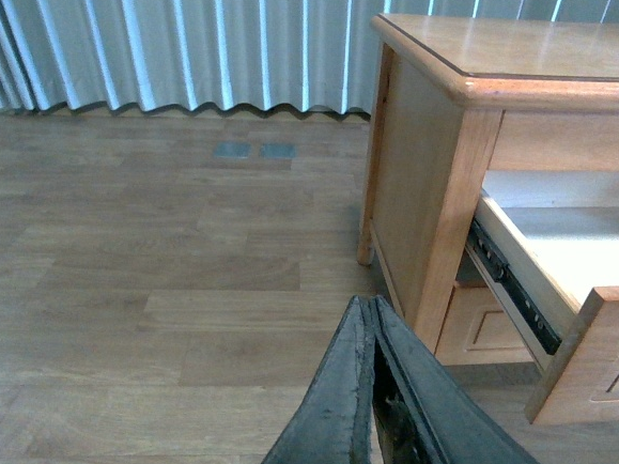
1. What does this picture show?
A dark gripper points across a wood-look floor beside a wooden cabinet with an open drawer, with a pale pleated curtain in the background.
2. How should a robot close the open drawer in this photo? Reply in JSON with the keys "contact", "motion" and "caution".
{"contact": "the outer face of the drawer front", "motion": "push straight in along the slide rails", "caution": "push gently and keep the gripper clear of the closing gap"}
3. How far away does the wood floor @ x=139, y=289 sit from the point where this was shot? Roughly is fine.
35 inches
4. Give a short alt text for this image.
Robot gripper near a wooden cabinet with an open drawer
